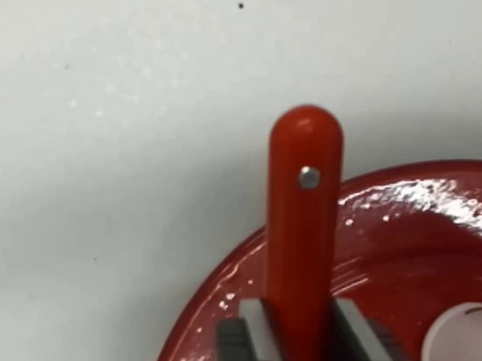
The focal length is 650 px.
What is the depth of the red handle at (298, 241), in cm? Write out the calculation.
Physical size ~ 1.6 cm
Endpoints: (267, 239), (334, 245)
Size in pixels = sqrt((334 - 267)**2 + (245 - 239)**2) = 67 px
Depth = focal length * physical size / size in pixels = 650 * 1.6 / 67 = 15.5 cm
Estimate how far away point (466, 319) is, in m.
0.270
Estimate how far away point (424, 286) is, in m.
0.281
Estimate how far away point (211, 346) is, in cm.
27.1
